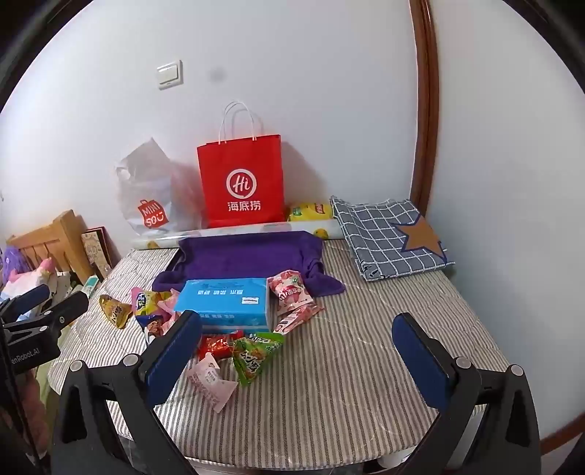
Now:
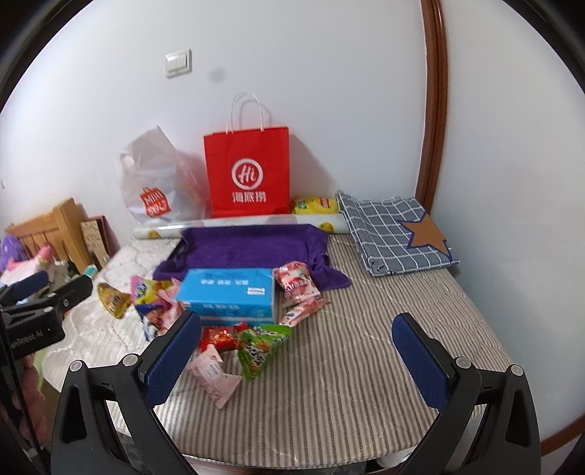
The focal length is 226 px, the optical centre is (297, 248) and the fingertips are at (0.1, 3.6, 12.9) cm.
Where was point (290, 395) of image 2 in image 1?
[284, 400]
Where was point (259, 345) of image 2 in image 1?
[253, 352]
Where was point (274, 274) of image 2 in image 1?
[268, 283]
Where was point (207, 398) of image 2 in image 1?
[205, 403]
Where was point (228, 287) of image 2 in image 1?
[223, 296]
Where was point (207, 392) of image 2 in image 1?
[205, 398]
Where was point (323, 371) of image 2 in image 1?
[316, 376]
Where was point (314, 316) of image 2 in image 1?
[308, 323]
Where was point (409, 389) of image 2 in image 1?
[401, 392]
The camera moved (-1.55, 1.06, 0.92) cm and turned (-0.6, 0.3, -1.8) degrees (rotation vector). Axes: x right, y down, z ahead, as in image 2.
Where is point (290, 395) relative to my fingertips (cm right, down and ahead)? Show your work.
In image 1: (284, 400)
Lens distortion: too large to triangulate
Depth ≈ 24.0 cm
Right of the camera ≈ -0.9 cm
Down from the camera ≈ 18.4 cm
From the fingertips = (right, down, depth) - fingertips = (-0.9, 18.4, 24.0) - (0.1, 3.6, 12.9) = (-1.0, 14.8, 11.1) cm
If I closed now, would that point be between the fingertips? no
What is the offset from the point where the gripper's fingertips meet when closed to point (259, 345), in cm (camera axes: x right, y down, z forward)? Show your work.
In image 1: (253, 352)
Lens distortion: too large to triangulate
Depth ≈ 26.4 cm
Right of the camera ≈ -4.8 cm
Down from the camera ≈ 12.1 cm
From the fingertips = (right, down, depth) - fingertips = (-4.8, 12.1, 26.4) - (0.1, 3.6, 12.9) = (-4.9, 8.5, 13.5) cm
If I closed now, would that point be between the fingertips? no
